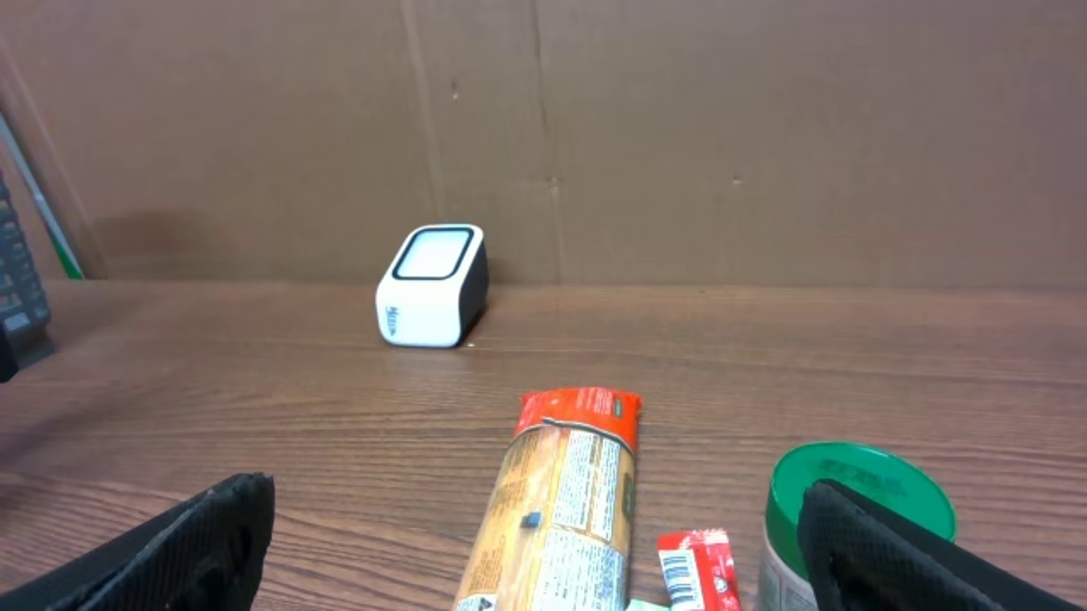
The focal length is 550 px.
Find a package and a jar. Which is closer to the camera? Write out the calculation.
Package: pixel (569, 499), depth ≈ 29.6 cm
Jar: pixel (895, 487), depth ≈ 22.1 cm
Depths: 22.1 < 29.6
Closer to the camera: jar
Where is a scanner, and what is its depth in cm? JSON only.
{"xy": [432, 284], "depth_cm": 53.0}
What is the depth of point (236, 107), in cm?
68.4
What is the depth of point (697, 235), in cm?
58.7
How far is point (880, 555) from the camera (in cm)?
7.3
